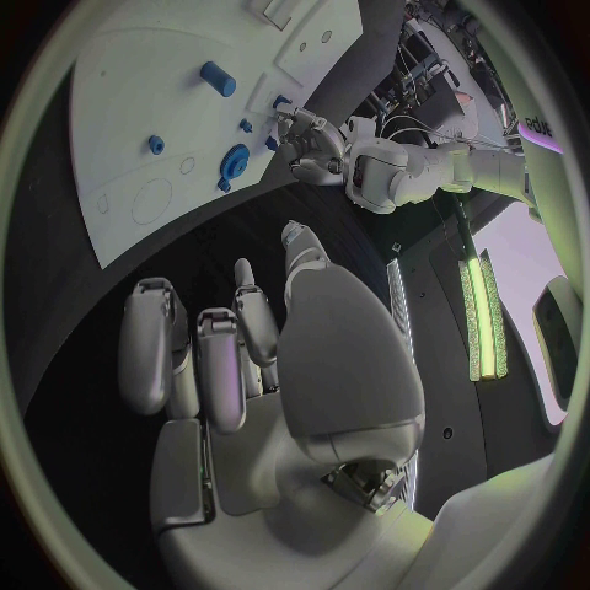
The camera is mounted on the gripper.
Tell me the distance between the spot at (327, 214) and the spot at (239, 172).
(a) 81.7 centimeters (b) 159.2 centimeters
(b) 159.2 centimeters
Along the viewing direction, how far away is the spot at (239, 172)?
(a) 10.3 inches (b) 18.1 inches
(a) 10.3 inches
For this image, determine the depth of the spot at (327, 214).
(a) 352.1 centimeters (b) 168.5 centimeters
(b) 168.5 centimeters
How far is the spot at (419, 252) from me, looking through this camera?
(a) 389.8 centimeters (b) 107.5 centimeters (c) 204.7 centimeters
(c) 204.7 centimeters
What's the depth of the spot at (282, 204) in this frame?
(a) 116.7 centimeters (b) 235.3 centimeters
(a) 116.7 centimeters
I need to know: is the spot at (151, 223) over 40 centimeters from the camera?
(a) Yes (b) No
(b) No
